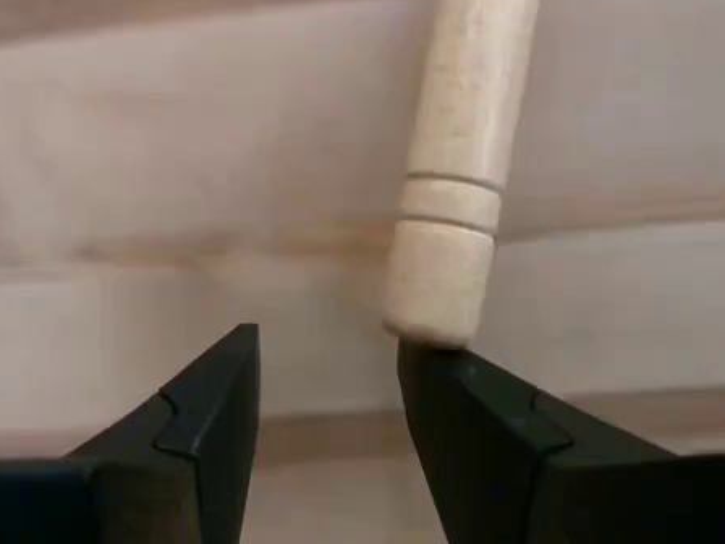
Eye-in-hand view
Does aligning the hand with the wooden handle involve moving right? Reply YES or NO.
YES
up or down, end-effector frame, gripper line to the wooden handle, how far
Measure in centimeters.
up by 4.0
